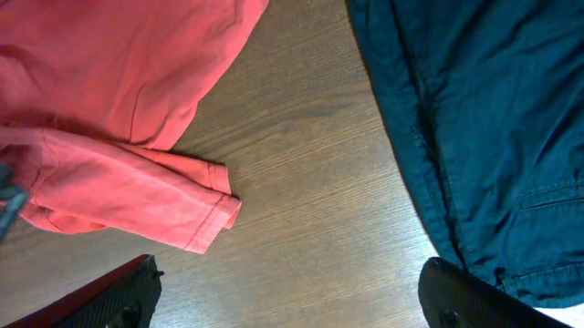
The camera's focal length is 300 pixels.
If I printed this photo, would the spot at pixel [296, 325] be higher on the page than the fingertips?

No

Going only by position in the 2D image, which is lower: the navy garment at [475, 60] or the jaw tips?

The jaw tips

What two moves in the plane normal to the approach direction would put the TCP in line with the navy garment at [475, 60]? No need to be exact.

Right by 6in; up by 2in

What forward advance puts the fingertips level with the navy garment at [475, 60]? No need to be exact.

7in

